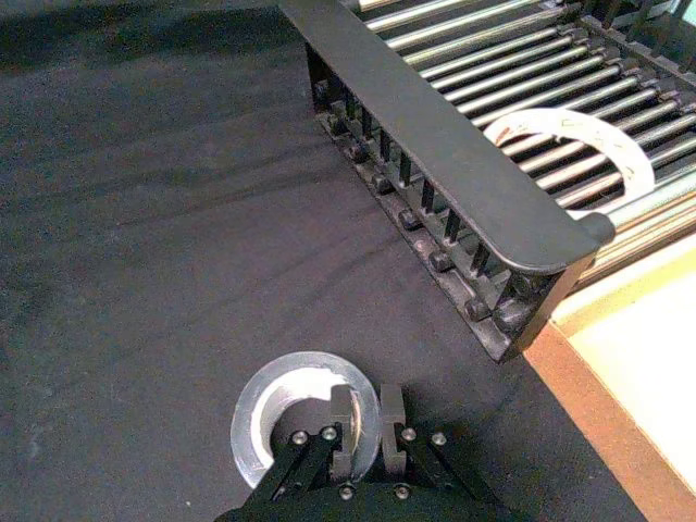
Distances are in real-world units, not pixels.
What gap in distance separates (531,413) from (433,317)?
0.06 metres

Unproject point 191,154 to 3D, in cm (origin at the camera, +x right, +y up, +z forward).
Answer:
(-11.1, 7.9, 29.9)

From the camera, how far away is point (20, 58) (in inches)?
15.30

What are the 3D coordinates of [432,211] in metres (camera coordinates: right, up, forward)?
(0.043, 0.030, 0.228)

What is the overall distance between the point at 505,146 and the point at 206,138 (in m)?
0.21

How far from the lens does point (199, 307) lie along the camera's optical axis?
22.8cm

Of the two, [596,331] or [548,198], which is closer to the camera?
[548,198]

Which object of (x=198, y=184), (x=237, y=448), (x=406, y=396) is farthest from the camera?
(x=198, y=184)

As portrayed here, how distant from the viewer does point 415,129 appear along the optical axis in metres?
0.17

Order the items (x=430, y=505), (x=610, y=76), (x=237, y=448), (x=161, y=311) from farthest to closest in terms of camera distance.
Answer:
(x=610, y=76) > (x=161, y=311) > (x=237, y=448) > (x=430, y=505)

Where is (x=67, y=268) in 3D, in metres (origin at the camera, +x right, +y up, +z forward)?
(-0.166, 0.000, 0.249)

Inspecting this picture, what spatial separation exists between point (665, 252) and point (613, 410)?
76 mm

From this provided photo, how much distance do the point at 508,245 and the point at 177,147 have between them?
0.840 ft

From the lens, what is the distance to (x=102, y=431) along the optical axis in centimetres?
19.4

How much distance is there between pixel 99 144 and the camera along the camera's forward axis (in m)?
0.31

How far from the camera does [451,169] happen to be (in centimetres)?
15.3

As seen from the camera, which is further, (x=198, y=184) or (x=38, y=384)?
(x=198, y=184)

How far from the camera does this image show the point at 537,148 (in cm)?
27.1

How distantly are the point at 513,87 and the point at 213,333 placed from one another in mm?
257

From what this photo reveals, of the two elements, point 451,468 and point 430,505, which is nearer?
point 430,505

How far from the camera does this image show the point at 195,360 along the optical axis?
0.21 metres

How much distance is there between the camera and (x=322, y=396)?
0.19 metres

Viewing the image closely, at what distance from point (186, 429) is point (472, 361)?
135 mm
